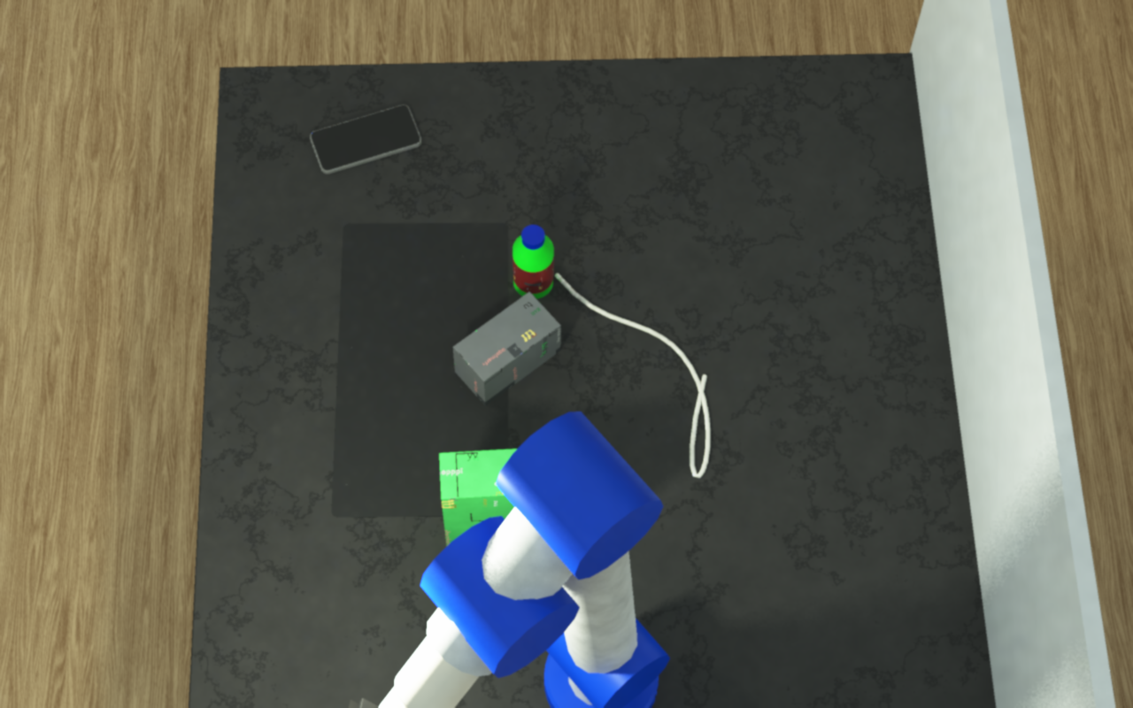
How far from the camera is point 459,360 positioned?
104.79 inches

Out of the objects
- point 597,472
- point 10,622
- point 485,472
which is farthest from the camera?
point 10,622

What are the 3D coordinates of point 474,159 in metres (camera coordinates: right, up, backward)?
(-0.128, 0.269, -2.861)

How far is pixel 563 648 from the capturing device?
2381 millimetres

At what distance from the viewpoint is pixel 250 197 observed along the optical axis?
283.0 centimetres

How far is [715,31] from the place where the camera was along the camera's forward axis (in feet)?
12.40

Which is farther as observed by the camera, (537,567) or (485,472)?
(485,472)

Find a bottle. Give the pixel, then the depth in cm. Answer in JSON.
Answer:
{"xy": [533, 262], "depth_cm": 268.2}

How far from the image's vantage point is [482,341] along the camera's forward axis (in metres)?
2.65

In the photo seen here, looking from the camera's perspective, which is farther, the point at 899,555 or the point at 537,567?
the point at 899,555

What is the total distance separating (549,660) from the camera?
250.8cm

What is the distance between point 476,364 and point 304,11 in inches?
53.84

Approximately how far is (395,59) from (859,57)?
1087 mm

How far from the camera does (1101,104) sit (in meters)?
3.72

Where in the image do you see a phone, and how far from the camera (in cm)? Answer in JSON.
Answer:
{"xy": [366, 139], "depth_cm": 286.4}

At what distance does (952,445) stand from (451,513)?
67.8 cm

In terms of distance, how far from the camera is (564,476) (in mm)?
1858

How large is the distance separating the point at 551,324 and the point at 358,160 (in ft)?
1.30

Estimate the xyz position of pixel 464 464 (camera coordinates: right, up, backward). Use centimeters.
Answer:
(-12.1, -13.0, -243.5)
